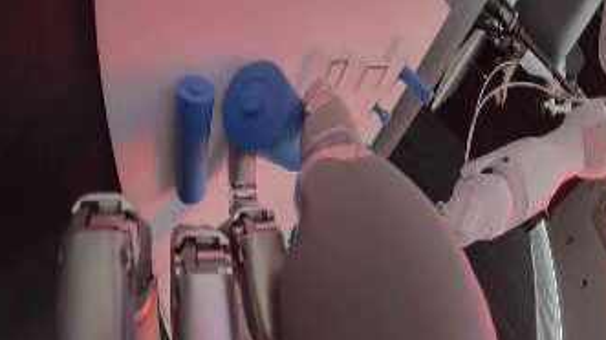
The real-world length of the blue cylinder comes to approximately 4.7 cm.
